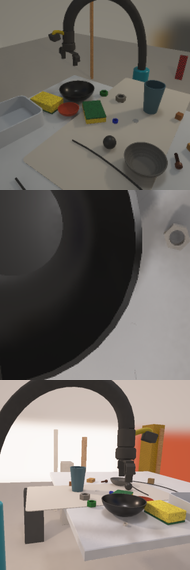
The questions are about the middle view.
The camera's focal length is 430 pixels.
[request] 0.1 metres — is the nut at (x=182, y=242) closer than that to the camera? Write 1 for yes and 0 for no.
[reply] 0
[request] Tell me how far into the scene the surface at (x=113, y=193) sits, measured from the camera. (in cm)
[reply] Roughly 20.9 centimetres from the viewpoint.
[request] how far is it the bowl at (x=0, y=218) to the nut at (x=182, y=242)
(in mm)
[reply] Just about 100 millimetres.
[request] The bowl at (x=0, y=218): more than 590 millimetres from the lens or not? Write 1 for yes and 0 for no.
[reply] 0
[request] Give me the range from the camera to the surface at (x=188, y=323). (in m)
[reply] 0.251 metres or so.
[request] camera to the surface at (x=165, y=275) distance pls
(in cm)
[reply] Somewhere near 24.4 centimetres.
